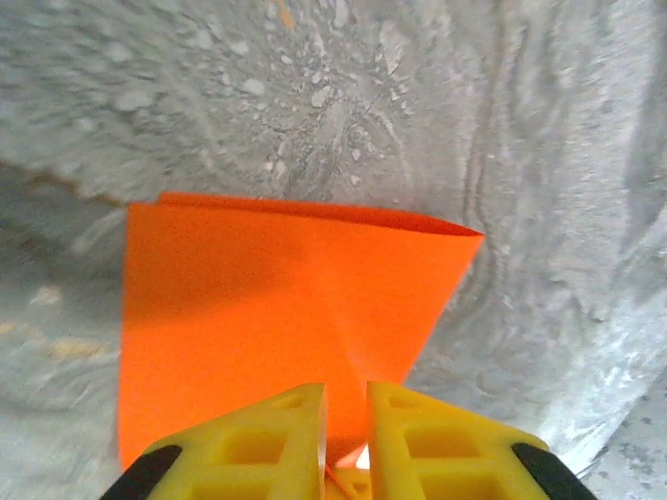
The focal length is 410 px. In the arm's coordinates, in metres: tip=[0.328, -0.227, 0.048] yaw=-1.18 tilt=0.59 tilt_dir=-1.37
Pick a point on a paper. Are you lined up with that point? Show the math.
Paper: pixel (281, 302)
Spot straight below the gripper: (281, 323)
Offset right in the image ~ 0.000 m
Offset up in the image ~ 0.008 m
Image right, in the arm's axes = (cos(yaw), sin(yaw)) = (cos(-1.18), sin(-1.18)) = (0.381, -0.925)
Image up, in the arm's axes = (-sin(yaw), cos(yaw)) = (0.925, 0.381)
Move = offset right * image right + offset up * image up = 0.000 * (0.381, -0.925) + 0.008 * (0.925, 0.381) = (0.007, 0.003) m
Target = tip + move = (0.328, -0.227) + (0.007, 0.003) = (0.335, -0.224) m
Length of the move = sqrt(0.007**2 + 0.003**2) = 0.008 m
Lined up (within 0.02 m)? 0.008 < 0.02, so yes
